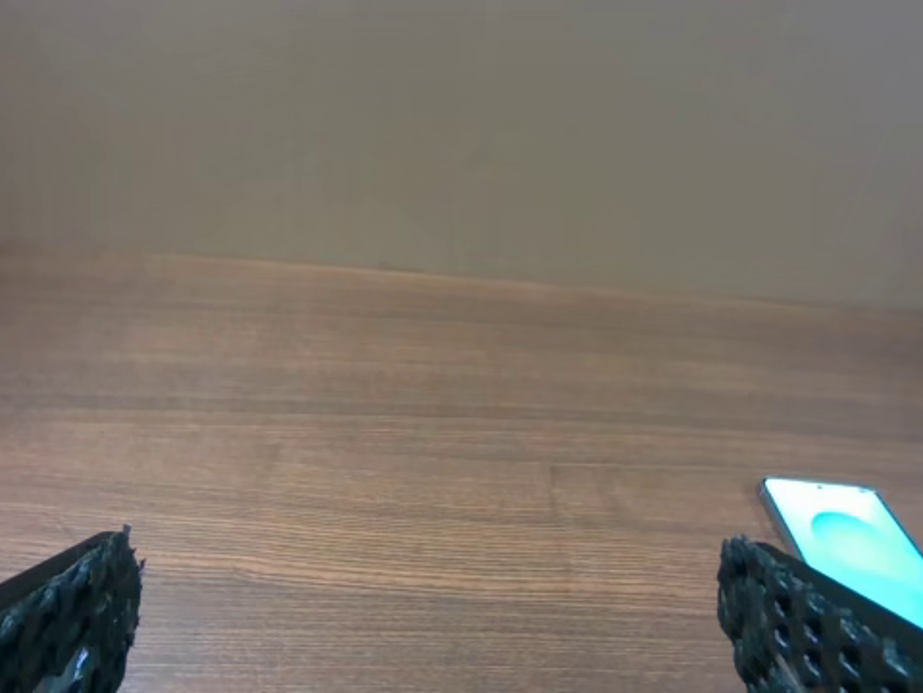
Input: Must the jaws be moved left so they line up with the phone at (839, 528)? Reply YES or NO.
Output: NO
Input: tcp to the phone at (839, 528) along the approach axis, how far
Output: It's 7.8 in.
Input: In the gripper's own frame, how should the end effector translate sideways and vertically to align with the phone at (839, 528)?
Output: It's 8.8 in to the right and 6.7 in down in the gripper's frame.
